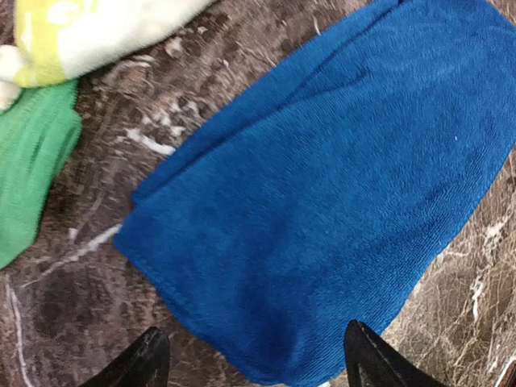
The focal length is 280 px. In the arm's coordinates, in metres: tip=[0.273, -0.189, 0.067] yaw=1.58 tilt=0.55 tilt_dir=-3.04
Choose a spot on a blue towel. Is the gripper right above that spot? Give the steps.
Blue towel: at (296, 221)
Where the gripper would land: (262, 310)
Offset right in the picture ≈ 0.018 m
Offset up in the picture ≈ 0.046 m
Picture right, in the arm's axes = (cos(yaw), sin(yaw)) = (cos(1.58), sin(1.58)) = (-0.009, 1.000)
Picture up, in the arm's axes = (-sin(yaw), cos(yaw)) = (-1.000, -0.009)
Move = offset right × picture right + offset up × picture up = 0.018 × (-0.009, 1.000) + 0.046 × (-1.000, -0.009) = (-0.046, 0.018) m
Target = tip + move = (0.273, -0.189) + (-0.046, 0.018) = (0.227, -0.171) m
Distance to move = √((-0.046)² + 0.018²) = 0.049 m
Lined up (within 0.02 m)? 0.049 ≥ 0.02, so no
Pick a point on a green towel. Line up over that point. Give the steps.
Green towel: at (40, 129)
Where the gripper would land: (262, 310)
Offset right in the picture ≈ -0.137 m
Offset up in the picture ≈ 0.104 m
Picture right, in the arm's axes = (cos(yaw), sin(yaw)) = (cos(1.58), sin(1.58)) = (-0.009, 1.000)
Picture up, in the arm's axes = (-sin(yaw), cos(yaw)) = (-1.000, -0.009)
Move = offset right × picture right + offset up × picture up = -0.137 × (-0.009, 1.000) + 0.104 × (-1.000, -0.009) = (-0.103, -0.138) m
Target = tip + move = (0.273, -0.189) + (-0.103, -0.138) = (0.170, -0.327) m
Distance to move = √((-0.103)² + (-0.138)²) = 0.172 m
Lined up already (within 0.02 m)? 0.172 ≥ 0.02, so no
